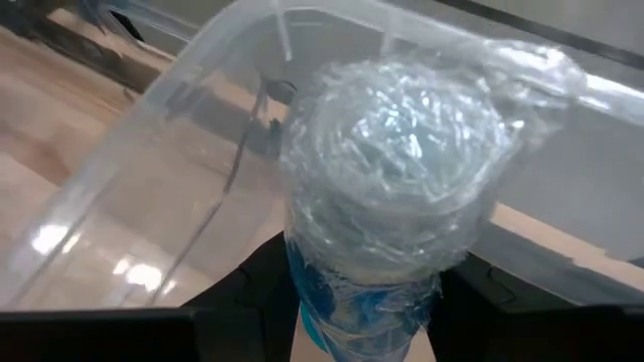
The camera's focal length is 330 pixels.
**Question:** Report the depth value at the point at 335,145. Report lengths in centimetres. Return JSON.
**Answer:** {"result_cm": 7.8}

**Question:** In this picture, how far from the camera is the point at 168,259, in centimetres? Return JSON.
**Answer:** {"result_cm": 21.8}

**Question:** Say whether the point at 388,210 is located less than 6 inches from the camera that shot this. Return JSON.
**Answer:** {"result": true}

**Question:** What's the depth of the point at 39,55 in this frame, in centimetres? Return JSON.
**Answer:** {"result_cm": 28.9}

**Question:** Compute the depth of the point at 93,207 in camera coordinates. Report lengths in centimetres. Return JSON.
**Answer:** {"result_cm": 23.3}

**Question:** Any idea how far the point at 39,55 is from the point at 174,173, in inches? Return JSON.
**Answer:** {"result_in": 7.3}

